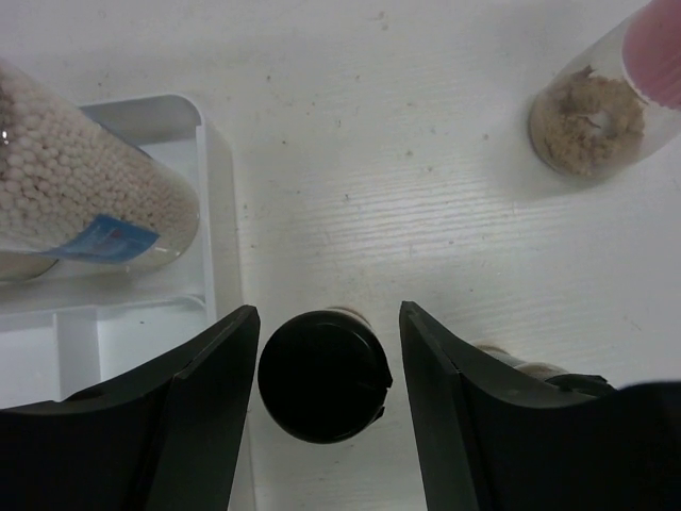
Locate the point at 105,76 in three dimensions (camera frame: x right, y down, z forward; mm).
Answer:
(-144, -111, 251)

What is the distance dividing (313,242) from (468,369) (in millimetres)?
161

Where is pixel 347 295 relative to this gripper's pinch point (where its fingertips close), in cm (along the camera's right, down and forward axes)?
(0.8, 0.1, 8.5)

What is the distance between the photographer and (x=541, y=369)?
15.0cm

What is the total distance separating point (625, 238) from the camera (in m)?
0.232

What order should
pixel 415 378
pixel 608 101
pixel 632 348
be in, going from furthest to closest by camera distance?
pixel 632 348
pixel 608 101
pixel 415 378

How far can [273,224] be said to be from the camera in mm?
239

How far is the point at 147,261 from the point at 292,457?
0.130m

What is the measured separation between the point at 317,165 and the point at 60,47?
0.177m

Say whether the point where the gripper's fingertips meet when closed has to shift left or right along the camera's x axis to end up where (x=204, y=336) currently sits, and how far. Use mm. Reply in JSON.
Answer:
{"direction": "left", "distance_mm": 31}

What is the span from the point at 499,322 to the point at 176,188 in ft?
0.609

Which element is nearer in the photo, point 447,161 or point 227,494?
point 227,494

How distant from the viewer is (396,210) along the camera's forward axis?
238 millimetres

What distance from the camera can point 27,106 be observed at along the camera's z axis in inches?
4.47

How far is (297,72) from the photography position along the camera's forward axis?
24.8 cm

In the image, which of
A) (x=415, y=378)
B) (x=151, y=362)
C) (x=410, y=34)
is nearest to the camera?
(x=151, y=362)

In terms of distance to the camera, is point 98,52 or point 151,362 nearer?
point 151,362

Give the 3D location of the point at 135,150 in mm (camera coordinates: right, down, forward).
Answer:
(-90, -47, 181)

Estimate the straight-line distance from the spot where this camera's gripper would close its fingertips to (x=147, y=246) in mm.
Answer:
102

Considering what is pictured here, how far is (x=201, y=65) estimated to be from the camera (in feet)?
0.821

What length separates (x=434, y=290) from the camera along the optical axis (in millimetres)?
233

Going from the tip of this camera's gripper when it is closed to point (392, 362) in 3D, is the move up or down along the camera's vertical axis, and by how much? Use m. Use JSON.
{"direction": "down", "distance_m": 0.037}

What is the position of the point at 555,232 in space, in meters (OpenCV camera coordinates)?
(0.120, -0.015, 0.234)

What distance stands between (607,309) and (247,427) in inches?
8.18

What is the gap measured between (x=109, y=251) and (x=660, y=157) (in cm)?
29.2

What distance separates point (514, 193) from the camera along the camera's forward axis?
9.31 inches

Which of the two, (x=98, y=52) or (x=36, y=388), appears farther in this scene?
(x=98, y=52)
